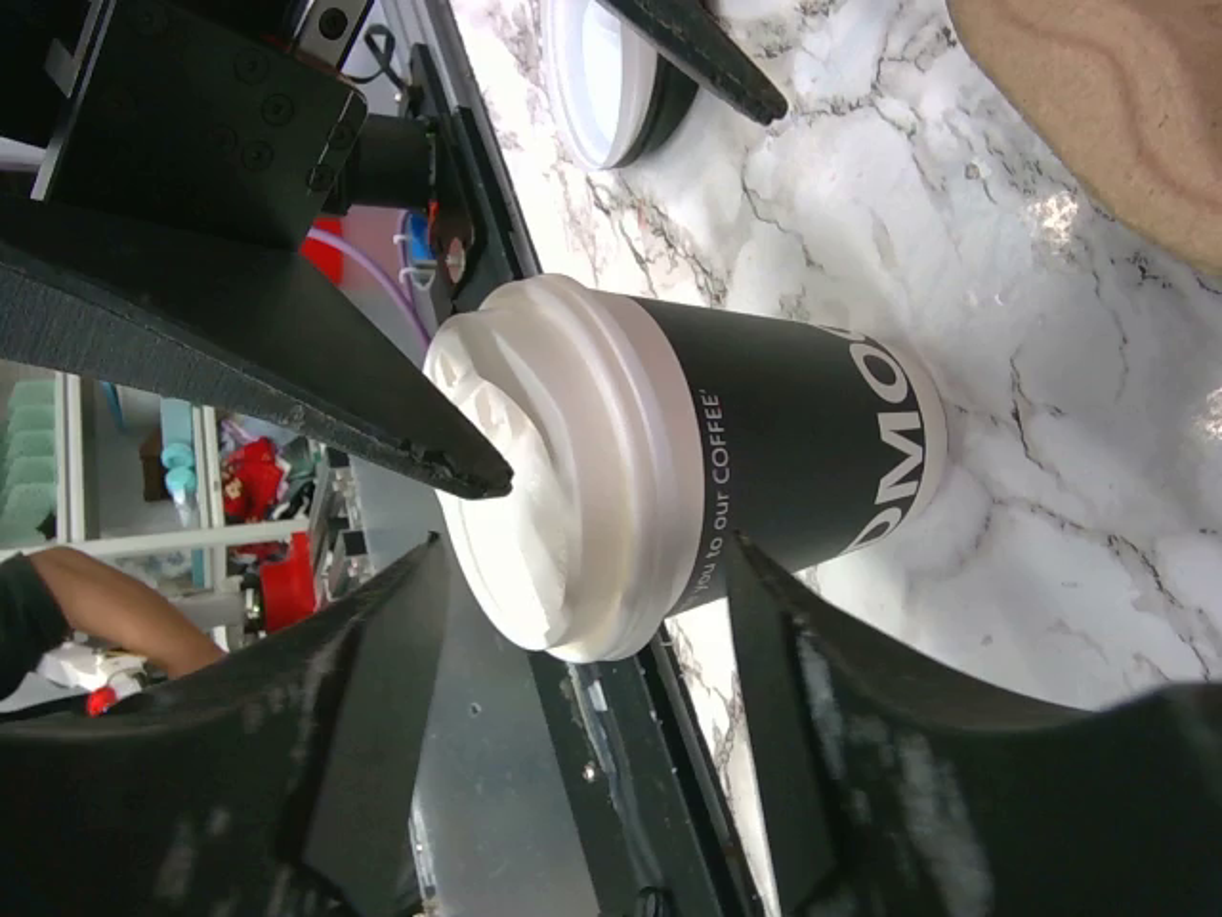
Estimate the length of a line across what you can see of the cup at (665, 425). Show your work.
Actual size ≈ 12.1 cm
Opposite edges: (448, 525), (861, 336)
Size in pixels = √((861 - 448)² + (525 - 336)²) = 454 px
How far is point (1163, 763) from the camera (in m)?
0.04
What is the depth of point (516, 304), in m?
0.16
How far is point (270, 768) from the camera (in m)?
0.07
